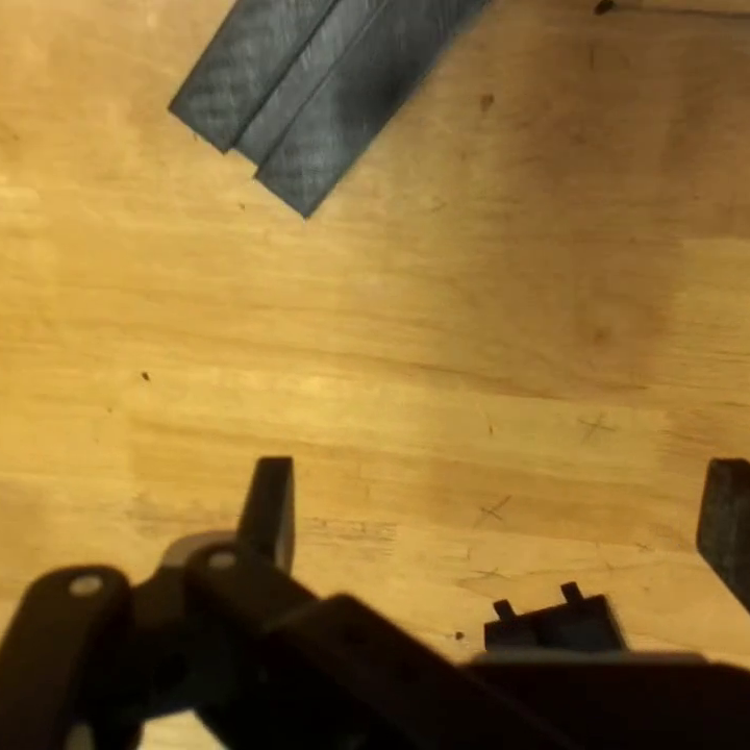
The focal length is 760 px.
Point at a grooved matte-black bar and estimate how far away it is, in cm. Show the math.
Position in the image: (388, 60)
Edges: (339, 62), (397, 111)
Size in pixels = √((397 - 339)² + (111 - 62)²) = 76 px
True size ≈ 2.5 cm
Distance = focal length × true size / size in pixels = 760 × 2.5 / 76 = 25.0 cm
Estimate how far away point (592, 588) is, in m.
0.380
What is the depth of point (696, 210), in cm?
28.4
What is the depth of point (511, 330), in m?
0.316
